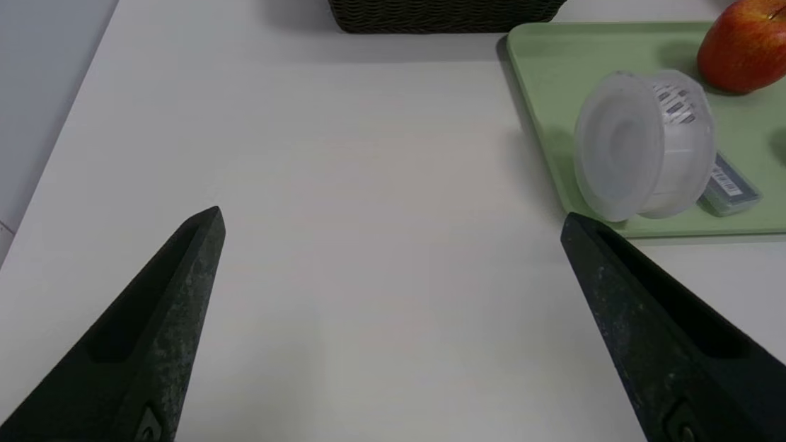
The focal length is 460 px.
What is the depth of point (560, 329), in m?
0.306
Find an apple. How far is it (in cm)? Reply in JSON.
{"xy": [756, 44], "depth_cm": 39.0}
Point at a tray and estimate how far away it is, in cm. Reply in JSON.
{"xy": [564, 54], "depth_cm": 46.5}
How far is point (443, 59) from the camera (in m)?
0.462
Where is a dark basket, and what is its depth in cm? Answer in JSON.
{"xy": [376, 5], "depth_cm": 44.7}
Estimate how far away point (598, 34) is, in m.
0.482
